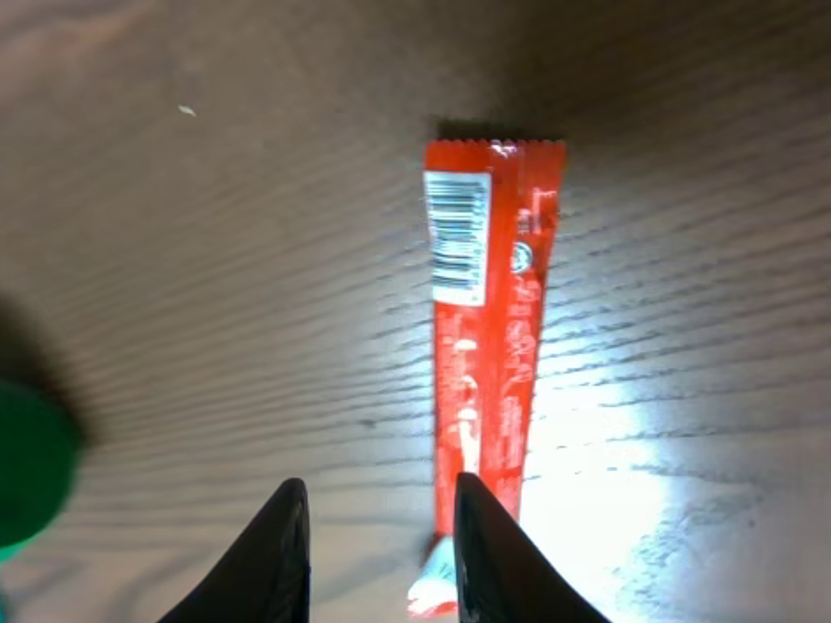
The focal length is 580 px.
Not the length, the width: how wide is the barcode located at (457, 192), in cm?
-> 1.4 centimeters
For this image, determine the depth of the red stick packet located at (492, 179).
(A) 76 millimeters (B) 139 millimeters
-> B
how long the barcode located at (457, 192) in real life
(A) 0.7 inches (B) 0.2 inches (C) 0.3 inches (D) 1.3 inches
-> D
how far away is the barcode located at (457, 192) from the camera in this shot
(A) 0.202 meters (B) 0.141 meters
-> B
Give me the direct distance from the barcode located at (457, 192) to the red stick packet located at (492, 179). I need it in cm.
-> 0.9 centimeters
